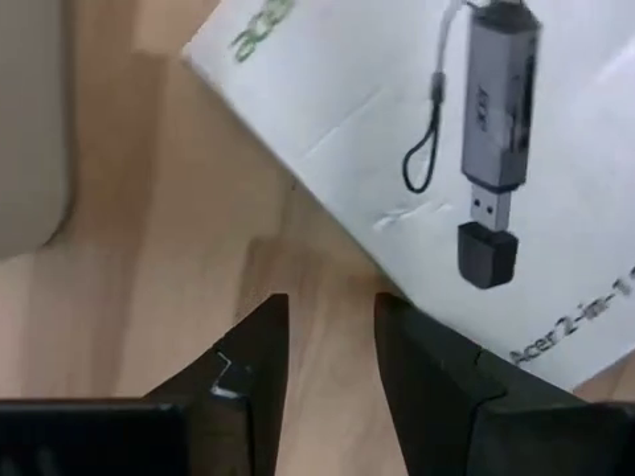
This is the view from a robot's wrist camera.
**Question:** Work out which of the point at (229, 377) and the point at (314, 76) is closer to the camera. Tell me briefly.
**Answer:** Going with the point at (229, 377).

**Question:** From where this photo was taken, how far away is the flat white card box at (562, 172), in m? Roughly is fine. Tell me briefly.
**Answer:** About 0.10 m.

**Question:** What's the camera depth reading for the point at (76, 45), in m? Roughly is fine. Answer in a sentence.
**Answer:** It's roughly 0.12 m from the lens.

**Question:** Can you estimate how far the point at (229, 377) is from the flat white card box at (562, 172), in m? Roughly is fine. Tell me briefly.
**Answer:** About 0.08 m apart.

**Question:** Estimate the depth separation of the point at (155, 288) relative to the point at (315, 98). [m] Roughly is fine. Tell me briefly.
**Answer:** Around 0.03 m deeper.

